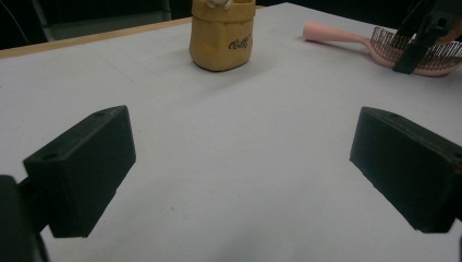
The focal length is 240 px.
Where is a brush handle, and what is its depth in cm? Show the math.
Location: (318, 32)
Opposite edges: (303, 30), (365, 37)
Apparent size = √((365 - 303)² + (37 - 30)²) = 62 px
Real size ≈ 9.6 cm
Distance = focal length · real size / apparent size = 240 · 9.6 / 62 = 37.2 cm
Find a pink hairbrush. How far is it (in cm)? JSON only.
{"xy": [441, 61], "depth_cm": 32.7}
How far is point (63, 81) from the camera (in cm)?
26.4
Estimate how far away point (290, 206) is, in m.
0.155
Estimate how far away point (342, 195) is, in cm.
16.4
